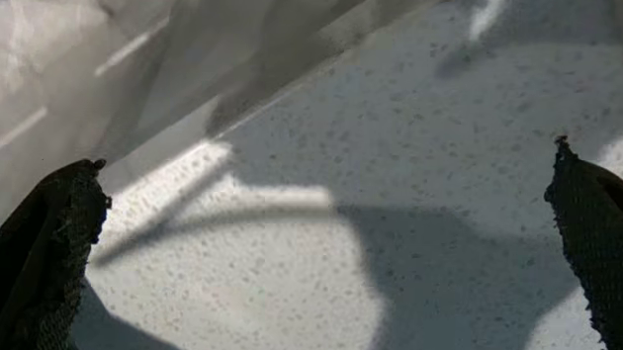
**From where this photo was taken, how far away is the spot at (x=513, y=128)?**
9.9 inches

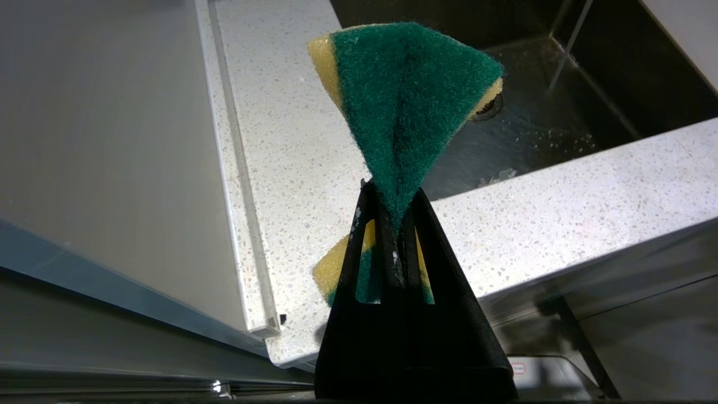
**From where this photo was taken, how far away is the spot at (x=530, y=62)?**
30.0 inches

